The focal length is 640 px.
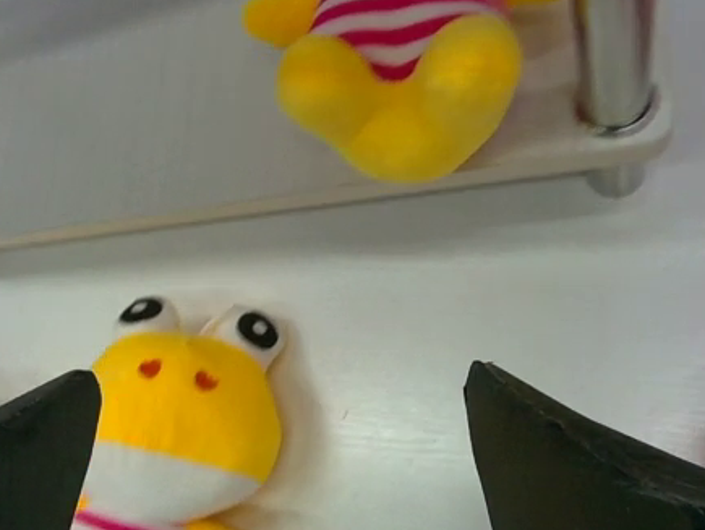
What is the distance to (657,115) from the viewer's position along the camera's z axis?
252 millimetres

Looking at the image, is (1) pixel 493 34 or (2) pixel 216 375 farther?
(2) pixel 216 375

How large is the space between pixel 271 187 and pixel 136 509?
0.166m

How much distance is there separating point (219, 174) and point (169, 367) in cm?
10.2

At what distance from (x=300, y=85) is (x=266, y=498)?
0.218 metres

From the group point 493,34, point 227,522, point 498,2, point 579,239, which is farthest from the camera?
point 227,522

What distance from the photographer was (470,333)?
1.053ft

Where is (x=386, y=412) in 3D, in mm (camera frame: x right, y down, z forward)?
(17, 75, 324)

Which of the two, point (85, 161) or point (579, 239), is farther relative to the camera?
point (85, 161)

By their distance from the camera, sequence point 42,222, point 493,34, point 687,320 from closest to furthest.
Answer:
point 493,34 → point 687,320 → point 42,222

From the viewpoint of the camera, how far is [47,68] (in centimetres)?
41.8

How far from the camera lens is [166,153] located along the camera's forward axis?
0.350 meters

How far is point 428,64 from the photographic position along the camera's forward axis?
21.3cm

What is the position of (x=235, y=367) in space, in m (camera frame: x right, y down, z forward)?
(-0.058, 0.051, 0.314)

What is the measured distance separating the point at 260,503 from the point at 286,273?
129 mm

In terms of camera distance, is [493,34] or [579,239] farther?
[579,239]

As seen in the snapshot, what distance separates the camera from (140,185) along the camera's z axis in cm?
35.0

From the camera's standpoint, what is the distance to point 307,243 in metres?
0.374

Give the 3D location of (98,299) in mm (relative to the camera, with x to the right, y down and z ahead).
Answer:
(-174, 23, 424)

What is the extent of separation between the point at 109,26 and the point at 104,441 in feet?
0.873

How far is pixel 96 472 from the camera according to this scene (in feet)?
0.946

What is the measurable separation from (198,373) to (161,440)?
0.116 feet

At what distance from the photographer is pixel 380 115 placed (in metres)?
0.239
